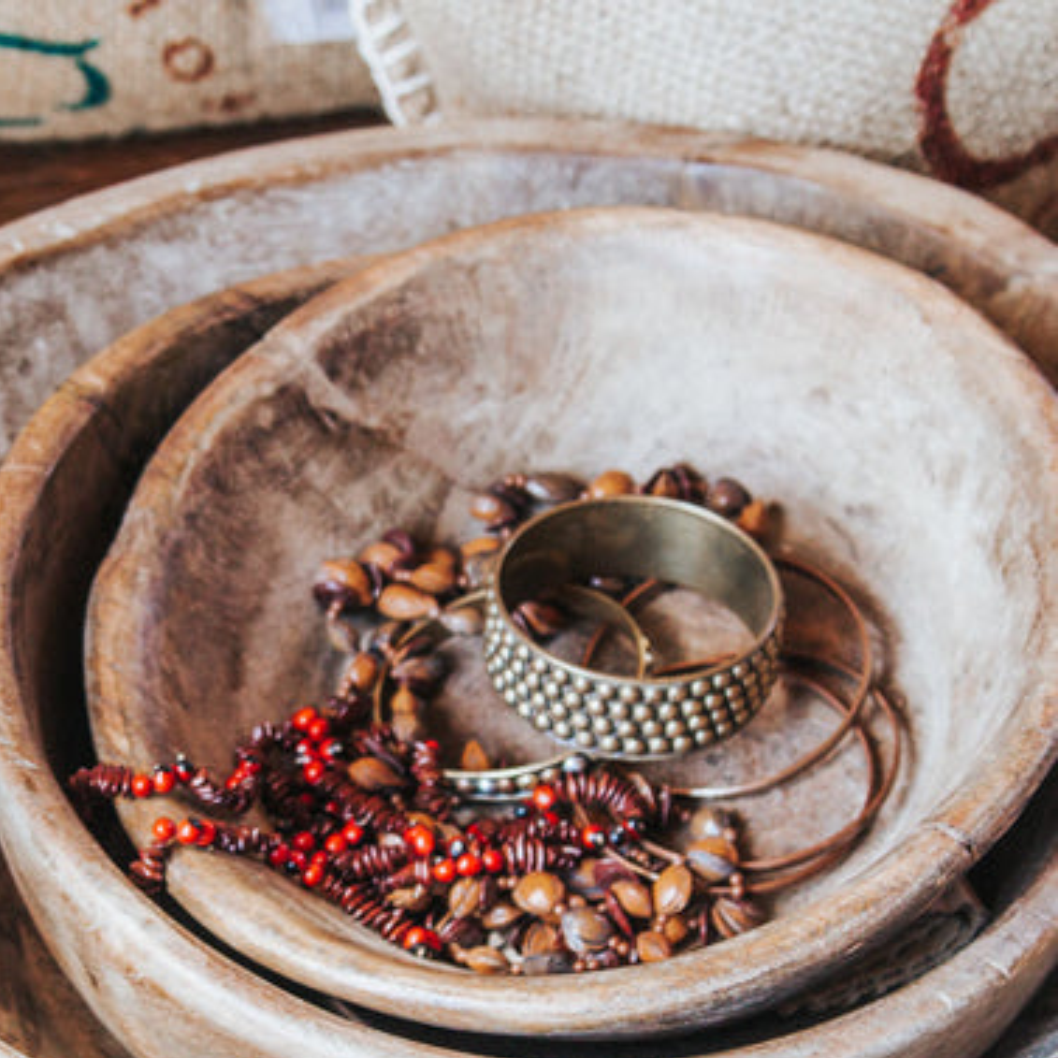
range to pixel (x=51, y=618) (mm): 570
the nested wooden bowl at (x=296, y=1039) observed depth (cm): 46.3
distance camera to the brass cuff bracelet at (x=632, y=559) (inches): 25.0
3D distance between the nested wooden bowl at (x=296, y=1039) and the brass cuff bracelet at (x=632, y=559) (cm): 21.8
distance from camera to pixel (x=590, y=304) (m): 0.626
